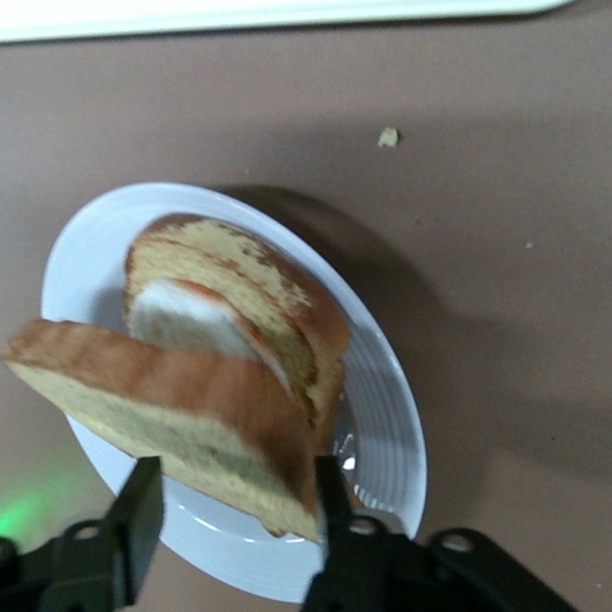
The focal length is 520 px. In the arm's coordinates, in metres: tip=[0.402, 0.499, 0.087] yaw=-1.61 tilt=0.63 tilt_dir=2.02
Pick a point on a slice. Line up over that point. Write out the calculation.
Slice: pixel (175, 410)
Where the gripper would land: (237, 480)
Error right in the picture: about -0.008 m
Error up in the picture: about 0.033 m
Picture right, in the arm's axes = (cos(yaw), sin(yaw)) = (cos(-1.61), sin(-1.61)) = (-0.039, -0.999)
Picture up, in the arm's axes = (-sin(yaw), cos(yaw)) = (0.999, -0.039)
Move = error right * picture right + error up * picture up = -0.008 * (-0.039, -0.999) + 0.033 * (0.999, -0.039) = (0.033, 0.007) m
Goal = tip + move = (0.402, 0.499) + (0.033, 0.007) = (0.435, 0.506) m
Distance to move = sqrt(0.033^2 + 0.007^2) = 0.034 m
Lined up before moving (within 0.02 m)? 0.034 >= 0.02, so no
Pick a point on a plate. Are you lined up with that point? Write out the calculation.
Plate: pixel (390, 410)
Where the gripper would land: (237, 480)
Error right in the picture: about 0.029 m
Error up in the picture: about 0.003 m
Picture right, in the arm's axes = (cos(yaw), sin(yaw)) = (cos(-1.61), sin(-1.61)) = (-0.039, -0.999)
Picture up, in the arm's axes = (-sin(yaw), cos(yaw)) = (0.999, -0.039)
Move = error right * picture right + error up * picture up = 0.029 * (-0.039, -0.999) + 0.003 * (0.999, -0.039) = (0.002, -0.029) m
Goal = tip + move = (0.402, 0.499) + (0.002, -0.029) = (0.404, 0.470) m
Distance to move = sqrt(0.002^2 + (-0.029)^2) = 0.029 m
Lined up (within 0.02 m)? 0.029 >= 0.02, so no
